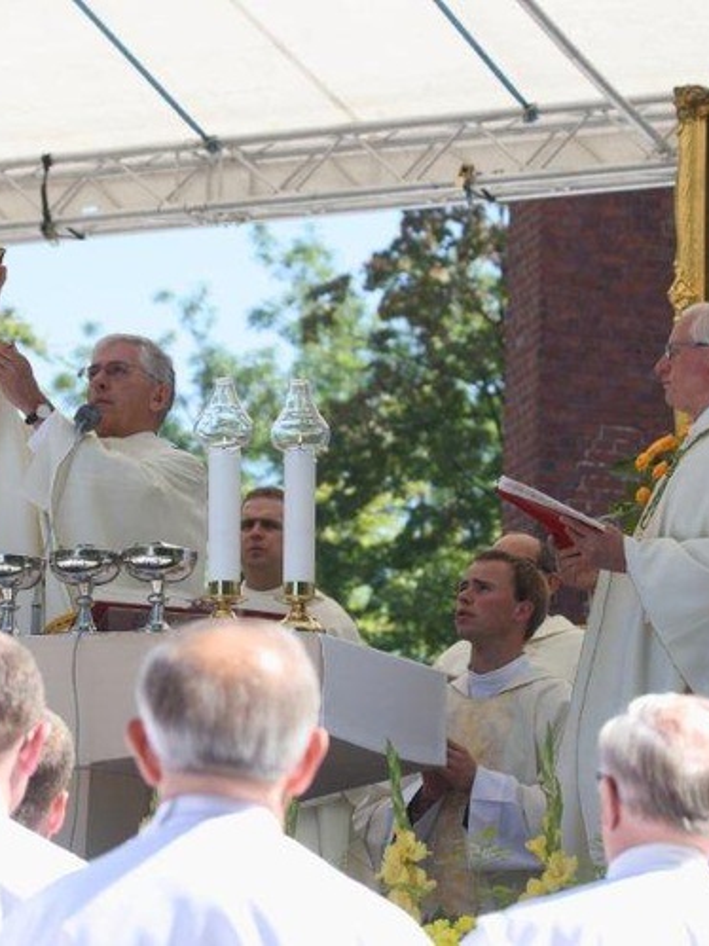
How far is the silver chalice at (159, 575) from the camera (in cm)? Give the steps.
Edges: (158, 541), (158, 631)
Actual size ~ 23.6 cm
Size in the image = 631 - 541 = 90 px
Focal length ~ 4780 px
Depth = focal length * actual size / size in the image = 4780 * 23.6 / 90 = 1253.4 cm
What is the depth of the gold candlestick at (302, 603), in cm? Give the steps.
Edges: (303, 581), (303, 631)
Actual size ~ 13.3 cm
Size in the image = 631 - 581 = 50 px
Depth = focal length * actual size / size in the image = 4780 * 13.3 / 50 = 1271.5 cm
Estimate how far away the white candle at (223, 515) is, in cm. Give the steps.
Edges: (223, 448), (223, 582)
Actual size ~ 35.5 cm
Size in the image = 582 - 448 = 134 px
Depth = focal length * actual size / size in the image = 4780 * 35.5 / 134 = 1266.3 cm
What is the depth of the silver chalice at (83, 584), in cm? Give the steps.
Edges: (84, 545), (84, 632)
Actual size ~ 22.9 cm
Size in the image = 632 - 545 = 87 px
Depth = focal length * actual size / size in the image = 4780 * 22.9 / 87 = 1258.2 cm
